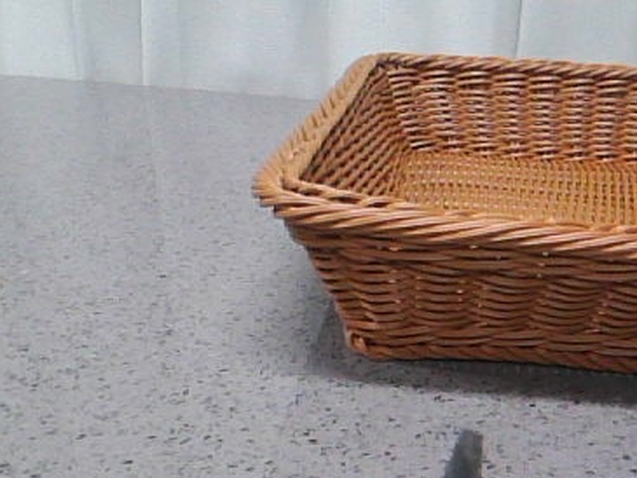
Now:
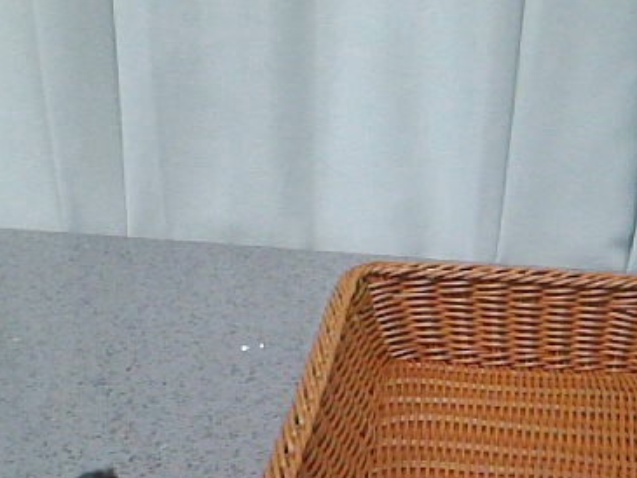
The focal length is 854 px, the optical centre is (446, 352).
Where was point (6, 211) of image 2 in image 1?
[23, 59]
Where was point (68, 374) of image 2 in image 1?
[89, 155]
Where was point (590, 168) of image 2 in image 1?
[604, 10]
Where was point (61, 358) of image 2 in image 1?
[81, 146]
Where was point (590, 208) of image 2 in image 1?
[604, 54]
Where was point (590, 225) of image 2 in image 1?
hidden
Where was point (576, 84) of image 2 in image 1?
out of view
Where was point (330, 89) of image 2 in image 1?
out of view
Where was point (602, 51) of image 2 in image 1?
out of view
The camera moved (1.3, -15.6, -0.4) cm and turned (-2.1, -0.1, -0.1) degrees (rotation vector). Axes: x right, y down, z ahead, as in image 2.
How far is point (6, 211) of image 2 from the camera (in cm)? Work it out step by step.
Match in image 1: (23, 59)
Lens distortion: small
Corrected for the turn = (23, 59) rotated by (2.1, 0.1, 0.1) degrees = (20, 23)
Parallax in y = 23 - 211 = -188 px
Pixels from centre = 23 - 352 = -329 px
Depth = (focal length * move down - pixels from centre * move ahead) / parallax = (854 * (-15.6) - (-329) * (-0.4)) / (-188) = (-13322.4 - 131.6) / (-188) = -13454 / (-188) = 71.6 cm
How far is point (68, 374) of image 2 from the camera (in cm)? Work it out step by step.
Match in image 1: (89, 155)
Lens distortion: small
Corrected for the turn = (89, 155) rotated by (2.1, 0.1, 0.1) degrees = (88, 121)
Parallax in y = 121 - 374 = -253 px
Pixels from centre = 121 - 352 = -231 px
Depth = (focal length * move down - pixels from centre * move ahead) / parallax = (854 * (-15.6) - (-231) * (-0.4)) / (-253) = (-13322.4 - 92.4) / (-253) = -13414.8 / (-253) = 53.0 cm
